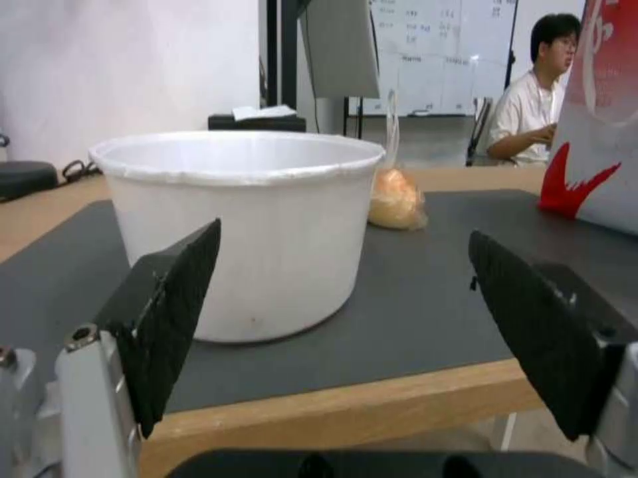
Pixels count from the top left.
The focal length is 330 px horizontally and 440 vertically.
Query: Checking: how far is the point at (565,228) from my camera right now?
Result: approximately 19.0 inches
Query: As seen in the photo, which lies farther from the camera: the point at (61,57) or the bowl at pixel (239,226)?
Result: the point at (61,57)
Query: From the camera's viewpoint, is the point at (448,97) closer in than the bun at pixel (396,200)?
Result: no
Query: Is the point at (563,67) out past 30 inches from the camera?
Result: yes
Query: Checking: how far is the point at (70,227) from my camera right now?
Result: approximately 16.1 inches
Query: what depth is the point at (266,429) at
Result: approximately 7.5 inches
